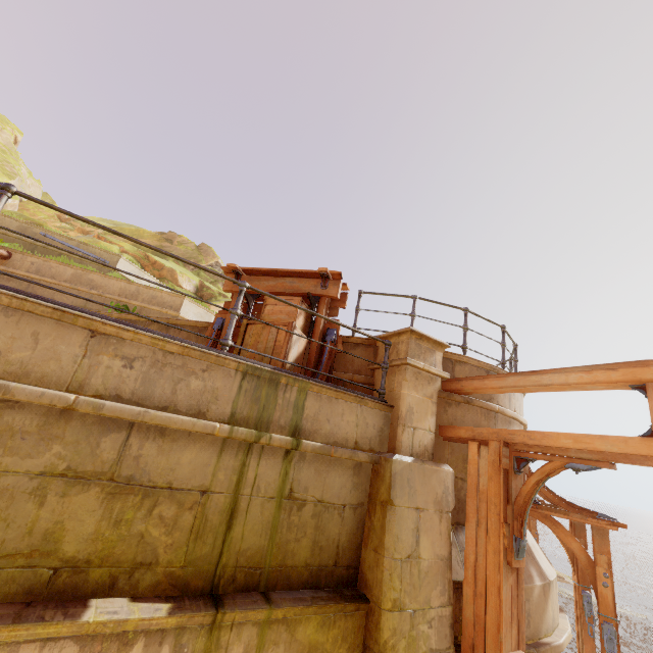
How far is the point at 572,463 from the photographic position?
3508 mm

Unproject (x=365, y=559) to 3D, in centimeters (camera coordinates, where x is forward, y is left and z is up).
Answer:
(371, -45, -265)

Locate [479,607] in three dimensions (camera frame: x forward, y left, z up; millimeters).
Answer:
(3736, -1746, -3217)

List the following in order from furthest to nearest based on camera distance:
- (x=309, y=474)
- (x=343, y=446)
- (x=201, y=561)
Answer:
1. (x=343, y=446)
2. (x=309, y=474)
3. (x=201, y=561)

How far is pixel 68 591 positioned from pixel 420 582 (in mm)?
3293

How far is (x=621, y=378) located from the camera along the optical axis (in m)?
3.35

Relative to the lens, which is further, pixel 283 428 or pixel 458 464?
pixel 458 464

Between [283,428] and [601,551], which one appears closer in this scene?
[283,428]

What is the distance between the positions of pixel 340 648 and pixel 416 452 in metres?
2.14

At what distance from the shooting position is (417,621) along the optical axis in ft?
11.3

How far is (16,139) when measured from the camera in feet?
69.4

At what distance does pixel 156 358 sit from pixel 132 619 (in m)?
2.00

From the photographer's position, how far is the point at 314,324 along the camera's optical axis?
5.42 m

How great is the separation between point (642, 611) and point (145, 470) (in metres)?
41.6

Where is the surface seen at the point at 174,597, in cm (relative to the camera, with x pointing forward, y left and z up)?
(276, 128, -229)

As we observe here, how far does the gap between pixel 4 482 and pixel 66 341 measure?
1092 millimetres

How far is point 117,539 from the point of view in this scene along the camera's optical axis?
267 centimetres

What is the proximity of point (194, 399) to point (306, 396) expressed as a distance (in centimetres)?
124

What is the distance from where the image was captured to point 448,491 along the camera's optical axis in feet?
13.8

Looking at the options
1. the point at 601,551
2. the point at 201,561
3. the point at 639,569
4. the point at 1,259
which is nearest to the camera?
the point at 201,561

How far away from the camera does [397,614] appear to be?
3334 millimetres

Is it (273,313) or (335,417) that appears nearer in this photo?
(335,417)

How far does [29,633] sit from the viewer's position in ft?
7.10
